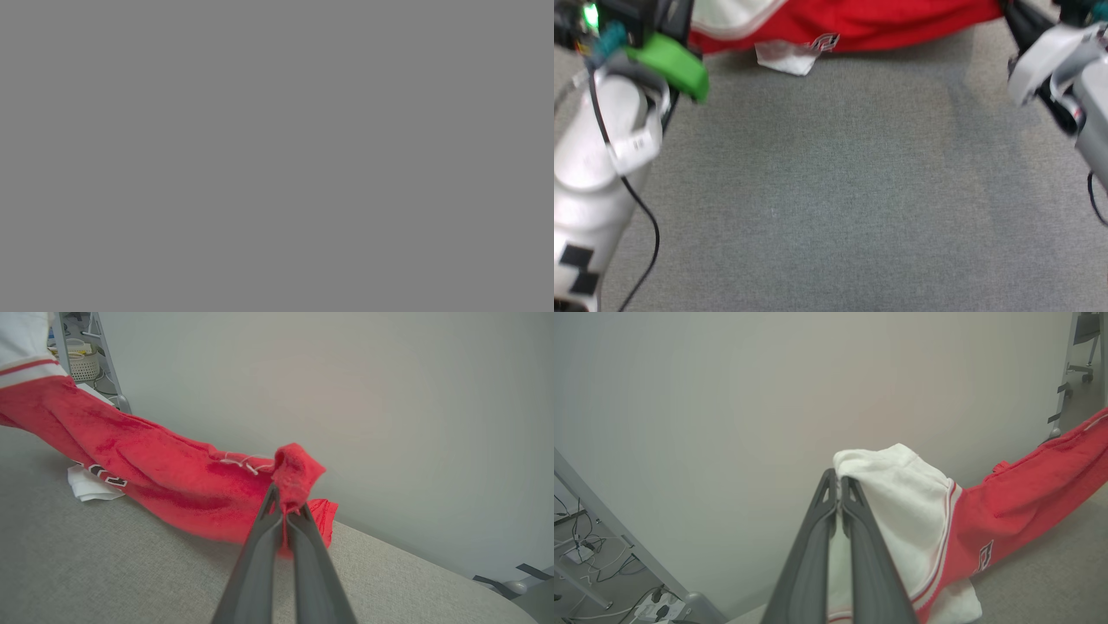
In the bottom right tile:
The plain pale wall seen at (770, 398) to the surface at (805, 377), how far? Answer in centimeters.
7.6 cm
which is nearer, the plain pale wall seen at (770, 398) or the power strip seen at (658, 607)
the plain pale wall
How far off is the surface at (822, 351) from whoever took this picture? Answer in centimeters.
38.2 cm
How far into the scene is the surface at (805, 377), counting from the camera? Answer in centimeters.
39.0 cm
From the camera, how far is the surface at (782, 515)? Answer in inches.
19.2 in
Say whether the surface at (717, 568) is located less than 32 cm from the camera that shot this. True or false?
false
